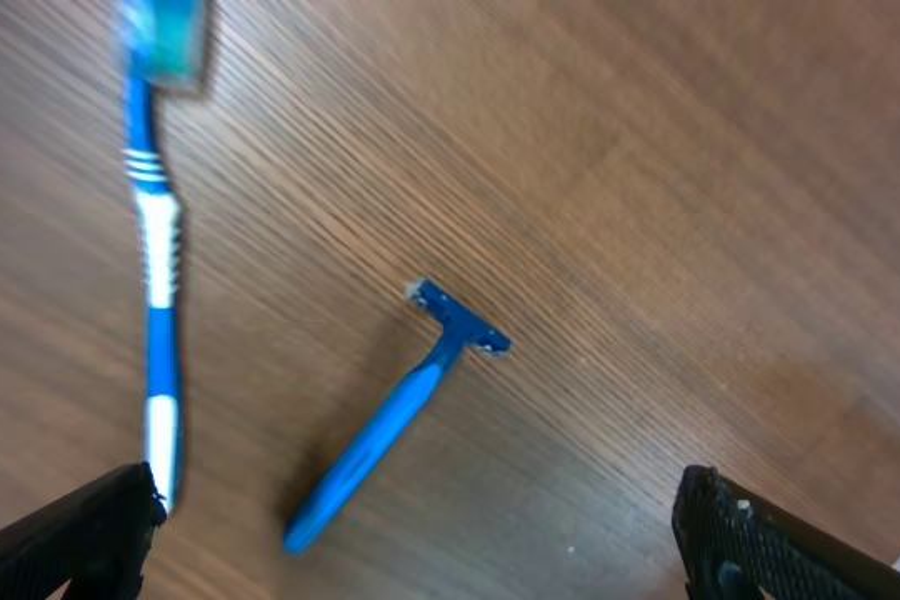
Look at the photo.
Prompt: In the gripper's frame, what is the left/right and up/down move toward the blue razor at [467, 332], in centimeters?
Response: right by 1.8 cm; down by 2.3 cm

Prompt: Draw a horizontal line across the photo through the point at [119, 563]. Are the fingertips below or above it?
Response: above

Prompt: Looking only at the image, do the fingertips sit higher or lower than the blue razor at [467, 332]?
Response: lower

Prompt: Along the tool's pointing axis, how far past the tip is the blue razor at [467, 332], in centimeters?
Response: 9.8 cm

